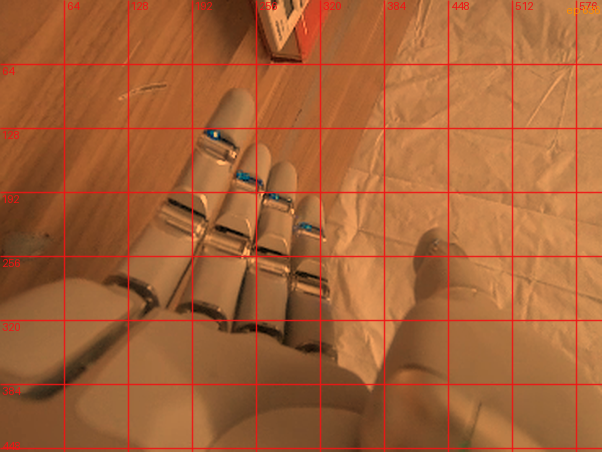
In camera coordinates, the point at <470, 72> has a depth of 729 mm.
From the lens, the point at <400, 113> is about 729 mm away.
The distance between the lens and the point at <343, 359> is 578 mm.
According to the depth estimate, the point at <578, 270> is 559 mm from the camera.
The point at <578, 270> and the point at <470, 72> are 401 mm apart.
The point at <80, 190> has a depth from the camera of 209 mm.
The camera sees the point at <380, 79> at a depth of 729 mm.
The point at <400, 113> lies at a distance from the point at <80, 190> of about 641 mm.
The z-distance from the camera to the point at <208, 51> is 268 mm.
